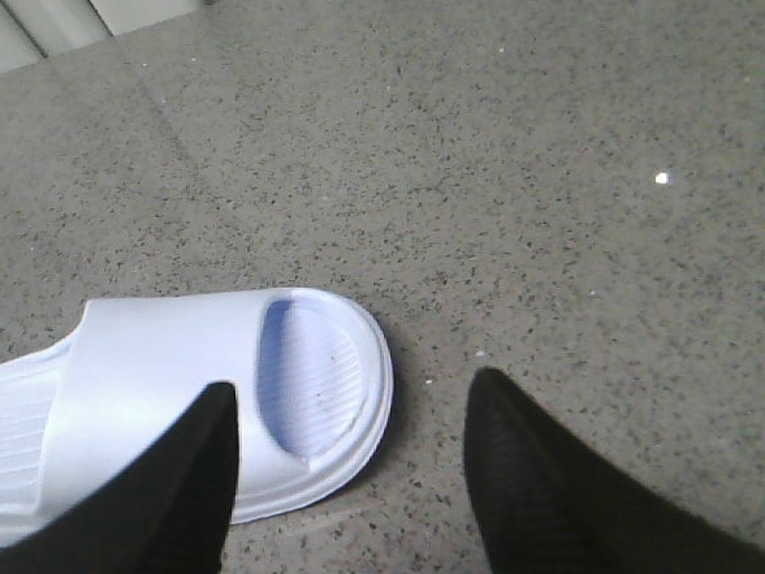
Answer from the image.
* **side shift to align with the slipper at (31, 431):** 0.140m to the left
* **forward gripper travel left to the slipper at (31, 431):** 0.139m
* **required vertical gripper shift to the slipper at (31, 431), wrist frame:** 0.103m down
